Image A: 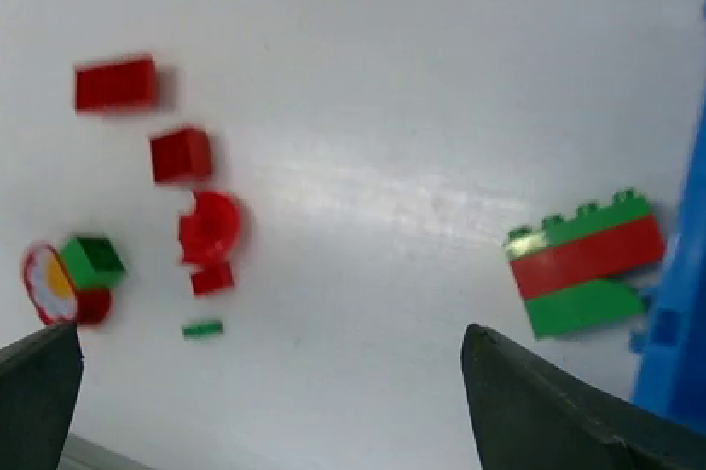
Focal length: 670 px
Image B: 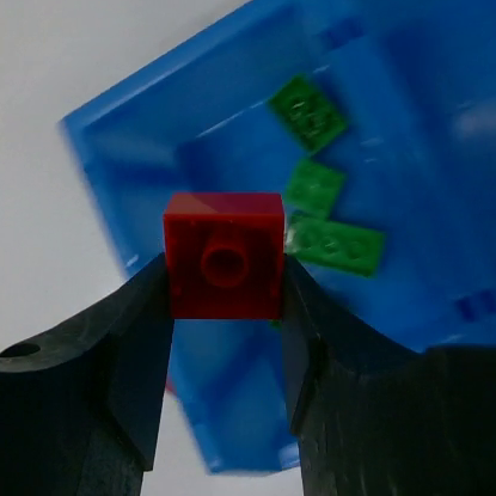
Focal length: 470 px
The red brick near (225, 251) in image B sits 13.1 centimetres from the camera.
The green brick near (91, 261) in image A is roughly 3.5 centimetres across.
